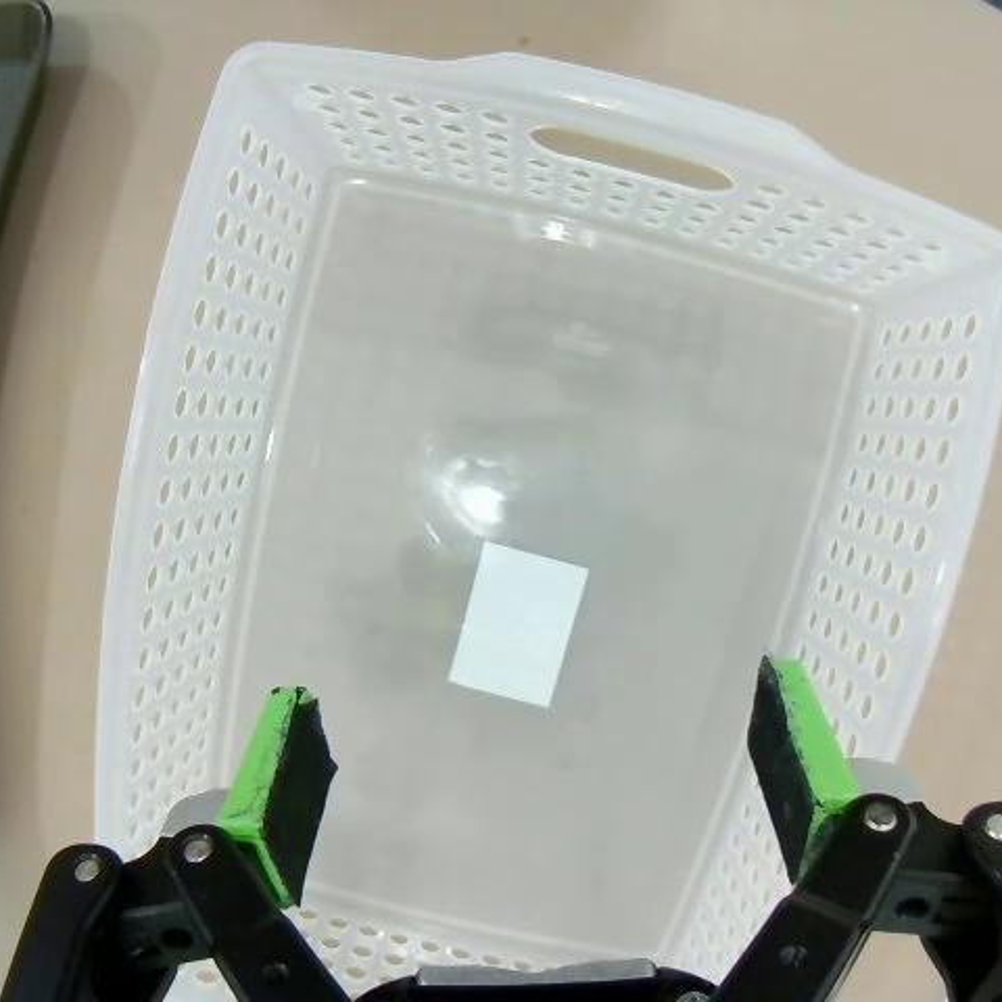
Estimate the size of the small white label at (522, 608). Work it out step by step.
True size: about 5.1 cm
Opposite edges: (499, 695), (536, 556)
Size in pixels = sqrt((536 - 499)^2 + (695 - 556)^2) = 144 px
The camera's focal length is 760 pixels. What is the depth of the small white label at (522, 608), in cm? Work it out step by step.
Distance = focal length * true size / size in pixels = 760 * 5.1 / 144 = 26.9 cm
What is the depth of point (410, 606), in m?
0.254
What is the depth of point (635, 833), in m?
0.266
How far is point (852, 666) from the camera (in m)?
0.208
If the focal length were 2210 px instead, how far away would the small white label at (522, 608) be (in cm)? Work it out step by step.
Distance = focal length * true size / size in pixels = 2210 * 5.1 / 144 = 78.3 cm
